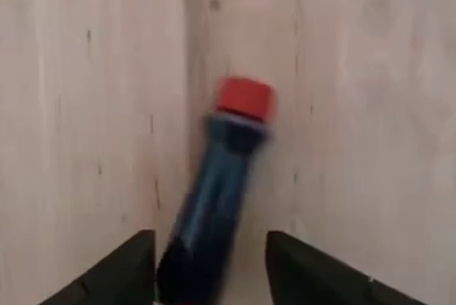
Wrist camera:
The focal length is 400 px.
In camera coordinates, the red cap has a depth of 102 mm.
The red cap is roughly 14 mm across.
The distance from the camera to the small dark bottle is 98 mm.
